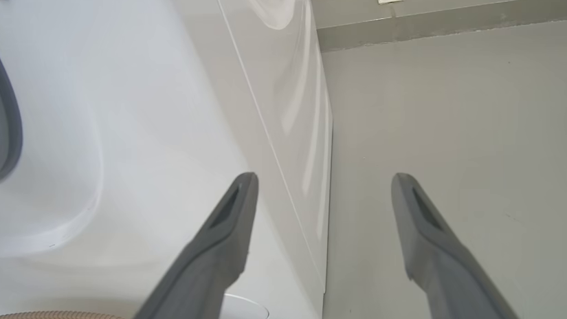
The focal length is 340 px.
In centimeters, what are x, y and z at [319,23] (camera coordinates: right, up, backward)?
(9.2, 33.6, -80.0)

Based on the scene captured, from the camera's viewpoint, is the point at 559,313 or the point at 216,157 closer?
the point at 216,157

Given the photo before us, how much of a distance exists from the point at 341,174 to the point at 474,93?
33.6cm

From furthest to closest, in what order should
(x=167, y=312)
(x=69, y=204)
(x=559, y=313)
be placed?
1. (x=559, y=313)
2. (x=69, y=204)
3. (x=167, y=312)

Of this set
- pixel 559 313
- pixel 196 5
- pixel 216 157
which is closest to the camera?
pixel 196 5

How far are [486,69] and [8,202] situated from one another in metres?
0.801

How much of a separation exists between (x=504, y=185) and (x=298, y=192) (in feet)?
1.134

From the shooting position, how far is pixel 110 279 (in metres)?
0.350

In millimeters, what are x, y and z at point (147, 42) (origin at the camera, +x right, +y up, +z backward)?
(-62, 53, -154)

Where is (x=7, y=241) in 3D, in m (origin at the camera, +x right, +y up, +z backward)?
(-0.263, -0.078, -0.344)

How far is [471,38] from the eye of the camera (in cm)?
76.7

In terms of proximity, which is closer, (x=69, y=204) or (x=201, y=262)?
(x=201, y=262)

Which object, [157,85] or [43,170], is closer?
[157,85]

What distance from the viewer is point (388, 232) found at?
18.55 inches

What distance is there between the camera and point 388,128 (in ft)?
2.020

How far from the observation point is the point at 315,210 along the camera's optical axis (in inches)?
15.74

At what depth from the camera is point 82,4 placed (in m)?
0.145

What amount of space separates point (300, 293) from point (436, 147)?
0.369 m

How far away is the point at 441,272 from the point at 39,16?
0.686 ft

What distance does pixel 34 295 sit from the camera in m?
0.416

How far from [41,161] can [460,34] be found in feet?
2.840

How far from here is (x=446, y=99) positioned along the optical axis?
0.636m

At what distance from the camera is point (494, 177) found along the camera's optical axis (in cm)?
49.0
